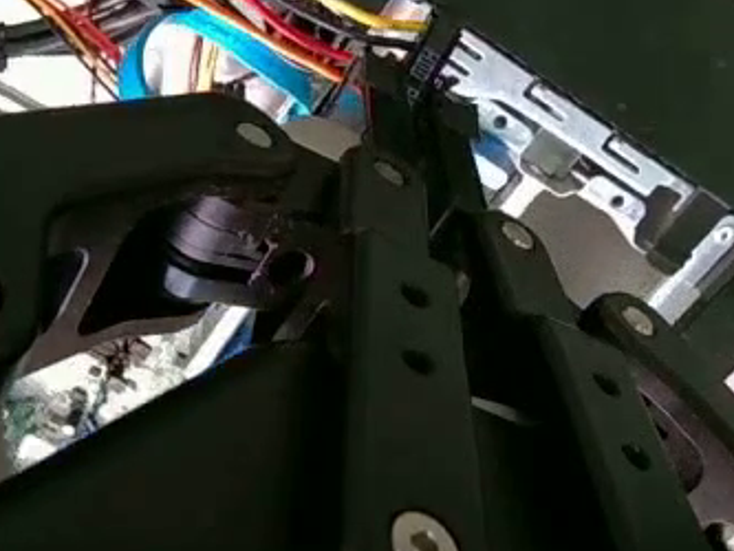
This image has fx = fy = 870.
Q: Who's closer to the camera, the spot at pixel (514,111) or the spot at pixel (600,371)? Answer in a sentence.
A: Between the spot at pixel (600,371) and the spot at pixel (514,111), the nearer to the camera turns out to be the spot at pixel (600,371).
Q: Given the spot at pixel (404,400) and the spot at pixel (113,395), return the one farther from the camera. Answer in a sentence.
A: When the spot at pixel (404,400) and the spot at pixel (113,395) are compared by camera distance, the farther is the spot at pixel (113,395).
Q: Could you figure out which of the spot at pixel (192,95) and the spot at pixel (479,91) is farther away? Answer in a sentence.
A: Of the spot at pixel (192,95) and the spot at pixel (479,91), the more remote from the camera is the spot at pixel (479,91).
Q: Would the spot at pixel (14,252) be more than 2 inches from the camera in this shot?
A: Yep.
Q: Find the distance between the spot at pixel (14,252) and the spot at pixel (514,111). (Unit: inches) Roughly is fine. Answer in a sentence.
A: The real-world distance between the spot at pixel (14,252) and the spot at pixel (514,111) is approximately 6 inches.
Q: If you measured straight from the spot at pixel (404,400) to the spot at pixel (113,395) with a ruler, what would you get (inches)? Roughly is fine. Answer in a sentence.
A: The straight-line distance between the spot at pixel (404,400) and the spot at pixel (113,395) is 14 inches.
